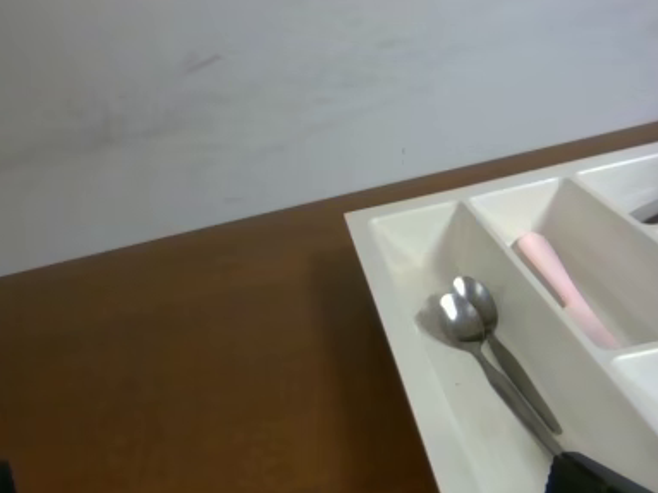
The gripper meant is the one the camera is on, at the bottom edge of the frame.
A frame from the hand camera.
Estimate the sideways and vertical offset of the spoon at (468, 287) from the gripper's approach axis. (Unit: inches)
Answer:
4.8 inches to the right, then 3.7 inches down
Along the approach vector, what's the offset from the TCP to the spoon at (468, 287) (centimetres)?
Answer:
~26.8 centimetres
